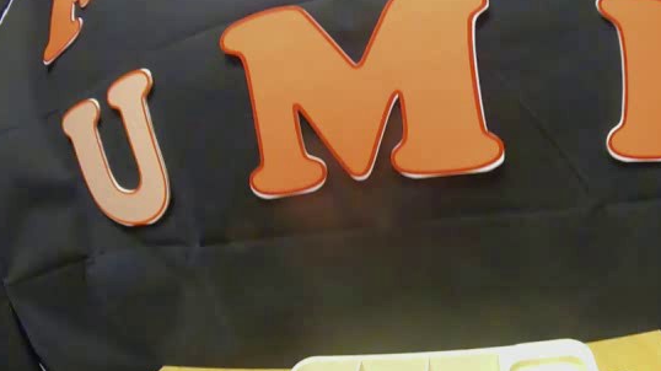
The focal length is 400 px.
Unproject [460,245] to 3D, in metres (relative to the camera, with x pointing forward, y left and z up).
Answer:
(0.512, -0.176, -0.090)

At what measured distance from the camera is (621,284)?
460mm

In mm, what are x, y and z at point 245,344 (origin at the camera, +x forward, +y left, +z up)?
(651, 167, -311)

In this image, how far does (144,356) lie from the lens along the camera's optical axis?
27.82 inches

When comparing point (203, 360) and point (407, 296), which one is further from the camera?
point (203, 360)

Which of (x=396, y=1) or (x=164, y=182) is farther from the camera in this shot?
(x=164, y=182)

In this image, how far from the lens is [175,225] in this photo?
613 mm

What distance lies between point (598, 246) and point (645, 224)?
83 mm

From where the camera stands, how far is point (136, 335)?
695mm

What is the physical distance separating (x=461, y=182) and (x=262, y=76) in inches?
12.10

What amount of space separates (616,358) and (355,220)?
0.491m

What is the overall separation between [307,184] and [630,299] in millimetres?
532

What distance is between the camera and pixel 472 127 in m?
0.461

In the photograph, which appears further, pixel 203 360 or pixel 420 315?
pixel 203 360

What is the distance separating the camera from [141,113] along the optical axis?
1.897ft

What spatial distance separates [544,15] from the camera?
0.412m

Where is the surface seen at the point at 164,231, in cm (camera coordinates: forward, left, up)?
(62.1, 28.2, -7.2)

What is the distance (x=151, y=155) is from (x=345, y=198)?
32.6 centimetres

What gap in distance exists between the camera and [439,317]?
0.552 m

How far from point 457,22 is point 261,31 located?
25.4 centimetres

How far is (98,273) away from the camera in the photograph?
678mm

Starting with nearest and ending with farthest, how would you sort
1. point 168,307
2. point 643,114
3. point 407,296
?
1. point 643,114
2. point 407,296
3. point 168,307

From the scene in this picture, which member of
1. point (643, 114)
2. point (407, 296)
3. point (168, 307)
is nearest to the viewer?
point (643, 114)
